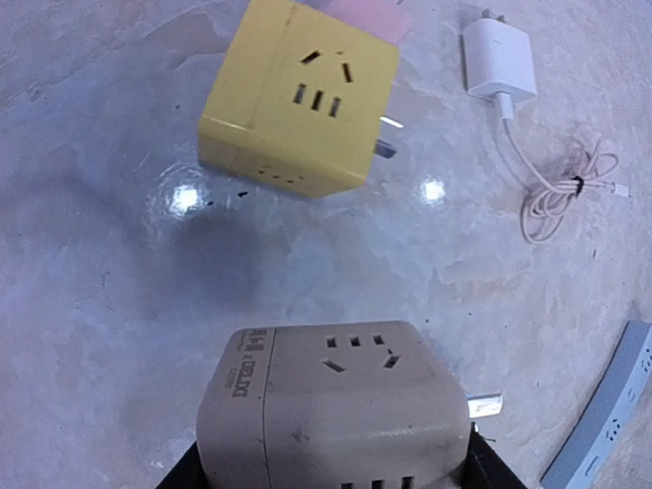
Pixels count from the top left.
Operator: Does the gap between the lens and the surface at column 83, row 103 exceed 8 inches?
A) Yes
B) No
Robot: B) No
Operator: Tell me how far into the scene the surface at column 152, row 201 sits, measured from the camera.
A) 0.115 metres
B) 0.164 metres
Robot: B) 0.164 metres
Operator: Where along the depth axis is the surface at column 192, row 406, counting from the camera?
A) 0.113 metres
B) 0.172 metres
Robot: B) 0.172 metres
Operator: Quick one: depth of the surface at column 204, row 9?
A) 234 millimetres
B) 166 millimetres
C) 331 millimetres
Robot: B) 166 millimetres
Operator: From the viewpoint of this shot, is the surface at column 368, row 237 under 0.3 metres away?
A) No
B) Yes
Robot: B) Yes
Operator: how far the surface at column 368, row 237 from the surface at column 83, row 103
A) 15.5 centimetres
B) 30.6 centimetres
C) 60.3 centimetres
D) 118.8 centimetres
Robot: A) 15.5 centimetres
